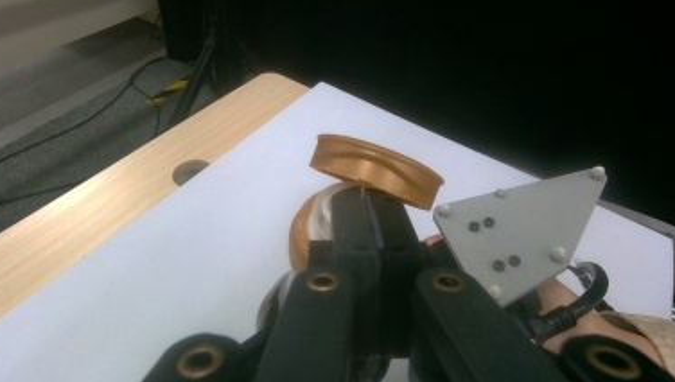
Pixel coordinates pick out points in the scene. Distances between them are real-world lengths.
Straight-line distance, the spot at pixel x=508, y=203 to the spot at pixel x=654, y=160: 116.5 cm.
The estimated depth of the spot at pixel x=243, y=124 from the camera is 54.8 cm.
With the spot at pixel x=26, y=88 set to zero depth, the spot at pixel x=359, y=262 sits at -148.1 cm.
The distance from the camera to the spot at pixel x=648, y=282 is 42.5 cm.
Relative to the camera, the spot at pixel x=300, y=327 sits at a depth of 6.0 cm.
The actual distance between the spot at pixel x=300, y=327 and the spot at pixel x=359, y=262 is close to 2.3 cm.
